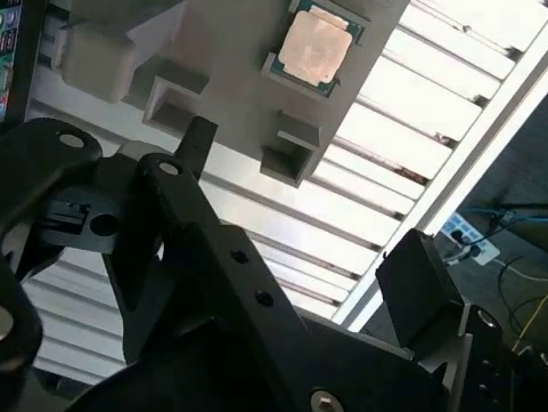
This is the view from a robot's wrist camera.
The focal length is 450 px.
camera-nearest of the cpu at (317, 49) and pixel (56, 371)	cpu at (317, 49)
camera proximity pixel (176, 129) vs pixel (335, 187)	pixel (176, 129)
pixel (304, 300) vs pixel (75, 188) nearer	pixel (75, 188)
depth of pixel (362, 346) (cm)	9
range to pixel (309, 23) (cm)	31
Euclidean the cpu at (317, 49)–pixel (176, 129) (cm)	12
